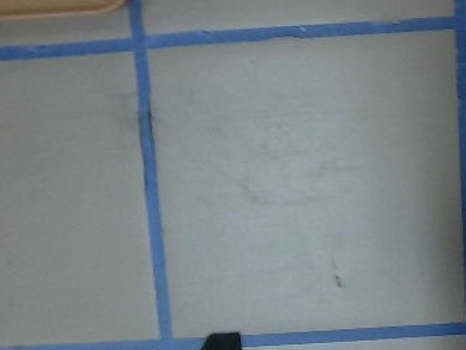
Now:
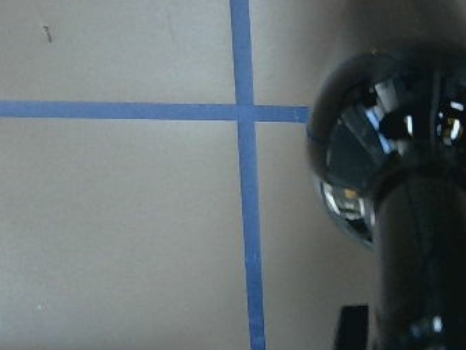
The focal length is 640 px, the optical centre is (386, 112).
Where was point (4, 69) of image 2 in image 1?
[306, 309]
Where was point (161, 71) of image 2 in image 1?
[414, 301]
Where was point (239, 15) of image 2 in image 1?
out of view
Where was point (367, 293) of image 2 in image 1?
out of view
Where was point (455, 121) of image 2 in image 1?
out of view
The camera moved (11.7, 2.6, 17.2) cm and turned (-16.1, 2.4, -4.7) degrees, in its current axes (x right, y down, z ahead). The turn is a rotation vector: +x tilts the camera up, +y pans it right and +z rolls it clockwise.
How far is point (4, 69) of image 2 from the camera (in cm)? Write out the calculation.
Same point in image 1: (306, 309)
Lens distortion: small
Without the rotation = (306, 309) rotated by (16.1, -2.4, 4.7) degrees = (274, 116)
Disparity in x = 274 - 4 = 270 px
Pixels from centre = 274 - 386 = -112 px
Depth = (focal length * move right - pixels from centre * move ahead) / disparity = (640 * 11.7 - (-112) * 17.2) / 270 = (7488 - (-1926.4)) / 270 = 9414.4 / 270 = 34.9 cm
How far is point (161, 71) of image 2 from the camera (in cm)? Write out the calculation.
Same point in image 1: (414, 301)
Lens distortion: small
Without the rotation = (414, 301) rotated by (16.1, -2.4, 4.7) degrees = (379, 117)
Disparity in x = 379 - 161 = 218 px
Pixels from centre = 379 - 386 = -7 px
Depth = (focal length * move right - pixels from centre * move ahead) / disparity = (640 * 11.7 - (-7) * 17.2) / 218 = (7488 - (-120.4)) / 218 = 7608.4 / 218 = 34.9 cm
